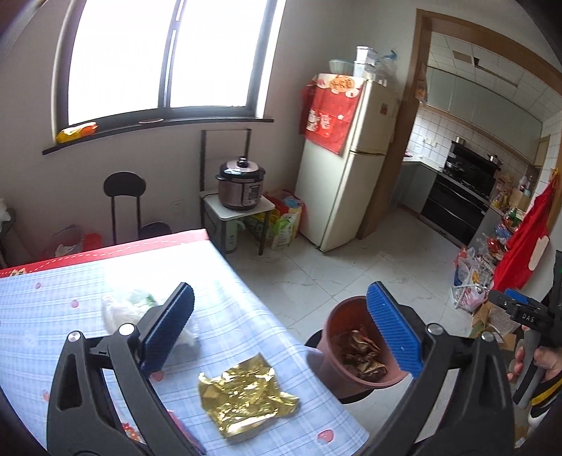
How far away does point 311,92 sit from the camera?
140.6 centimetres

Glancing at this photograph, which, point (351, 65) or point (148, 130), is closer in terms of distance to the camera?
point (148, 130)

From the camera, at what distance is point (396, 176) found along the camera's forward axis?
182.6 cm

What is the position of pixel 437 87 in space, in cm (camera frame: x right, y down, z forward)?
(228.6, -202.5, 204.9)

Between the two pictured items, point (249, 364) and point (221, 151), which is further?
point (221, 151)

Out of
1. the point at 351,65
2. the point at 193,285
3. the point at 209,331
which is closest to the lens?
the point at 209,331

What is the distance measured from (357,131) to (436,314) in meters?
1.56

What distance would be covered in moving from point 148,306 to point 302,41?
1.83m

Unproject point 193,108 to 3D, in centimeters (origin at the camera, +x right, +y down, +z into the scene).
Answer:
(-58.8, -77.8, 120.8)

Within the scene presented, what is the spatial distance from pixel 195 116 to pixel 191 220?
76.6 centimetres

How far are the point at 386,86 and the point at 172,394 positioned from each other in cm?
181.4

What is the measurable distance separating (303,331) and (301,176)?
118.7 cm

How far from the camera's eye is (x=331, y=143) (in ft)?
4.63

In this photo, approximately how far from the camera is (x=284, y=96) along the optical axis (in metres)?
1.44

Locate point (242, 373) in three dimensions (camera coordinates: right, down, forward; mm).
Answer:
(-62, 238, 284)

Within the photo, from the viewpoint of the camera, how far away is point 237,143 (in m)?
1.44

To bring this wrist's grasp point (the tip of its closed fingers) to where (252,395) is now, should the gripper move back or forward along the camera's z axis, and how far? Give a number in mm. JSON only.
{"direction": "forward", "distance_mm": 129}

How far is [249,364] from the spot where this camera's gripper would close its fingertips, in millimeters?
258

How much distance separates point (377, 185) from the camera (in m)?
1.79

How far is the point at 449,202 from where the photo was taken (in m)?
2.31

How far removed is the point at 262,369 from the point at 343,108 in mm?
1470

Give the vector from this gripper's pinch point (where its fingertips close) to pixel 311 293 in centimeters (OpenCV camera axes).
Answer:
(20.2, 43.0, 127.5)

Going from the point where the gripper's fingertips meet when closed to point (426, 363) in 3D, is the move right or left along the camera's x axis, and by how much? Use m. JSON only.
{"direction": "right", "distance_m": 0.047}

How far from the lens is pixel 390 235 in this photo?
2226 mm

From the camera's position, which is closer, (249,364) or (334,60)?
(249,364)

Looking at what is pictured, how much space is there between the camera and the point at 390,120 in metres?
1.33

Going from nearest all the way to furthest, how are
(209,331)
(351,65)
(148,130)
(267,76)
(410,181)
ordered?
(209,331)
(148,130)
(351,65)
(267,76)
(410,181)
